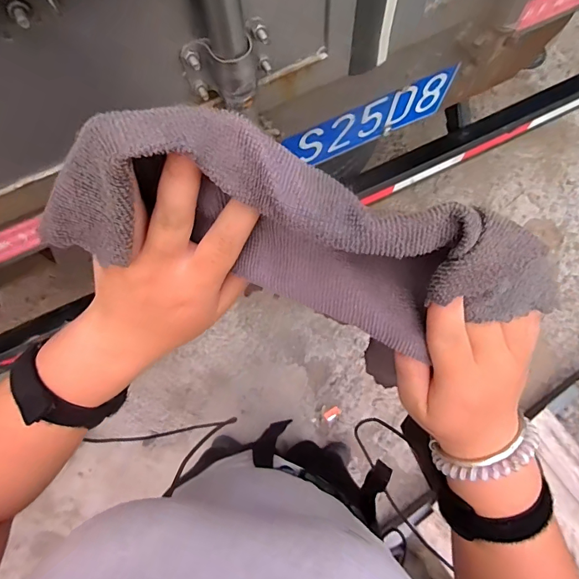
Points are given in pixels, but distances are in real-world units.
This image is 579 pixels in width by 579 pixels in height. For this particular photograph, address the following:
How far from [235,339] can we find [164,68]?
117.9 centimetres

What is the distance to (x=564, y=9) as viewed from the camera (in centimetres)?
60.5

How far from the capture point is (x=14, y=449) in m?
0.276

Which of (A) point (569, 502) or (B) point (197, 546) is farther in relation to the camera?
(A) point (569, 502)

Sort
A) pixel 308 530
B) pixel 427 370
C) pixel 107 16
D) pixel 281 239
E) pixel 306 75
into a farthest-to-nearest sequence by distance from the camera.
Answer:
1. pixel 306 75
2. pixel 107 16
3. pixel 308 530
4. pixel 427 370
5. pixel 281 239

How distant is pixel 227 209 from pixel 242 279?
0.059m

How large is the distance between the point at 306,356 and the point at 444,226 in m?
1.321

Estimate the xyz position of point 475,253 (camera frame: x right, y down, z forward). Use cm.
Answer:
(7.5, -1.5, 16.6)

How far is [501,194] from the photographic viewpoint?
168.1 centimetres

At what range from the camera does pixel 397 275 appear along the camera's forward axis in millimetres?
215

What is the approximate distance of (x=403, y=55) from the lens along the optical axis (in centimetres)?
51.2

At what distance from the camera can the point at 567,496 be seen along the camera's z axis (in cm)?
122.8

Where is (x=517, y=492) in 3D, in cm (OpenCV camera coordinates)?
(15.0, 13.4, 27.3)

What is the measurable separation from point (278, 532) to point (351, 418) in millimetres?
1209

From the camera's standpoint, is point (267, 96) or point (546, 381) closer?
point (267, 96)

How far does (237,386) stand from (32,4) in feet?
4.255

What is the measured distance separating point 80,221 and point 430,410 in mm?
204

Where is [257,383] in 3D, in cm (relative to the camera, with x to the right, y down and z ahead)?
(-11.3, 33.2, 146.4)

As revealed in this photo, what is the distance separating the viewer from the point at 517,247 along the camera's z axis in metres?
0.172

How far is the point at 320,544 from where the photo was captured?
0.248m

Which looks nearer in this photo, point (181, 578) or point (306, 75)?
point (181, 578)

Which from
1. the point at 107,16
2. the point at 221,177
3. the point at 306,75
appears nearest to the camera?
the point at 221,177

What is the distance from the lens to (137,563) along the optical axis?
0.727 feet
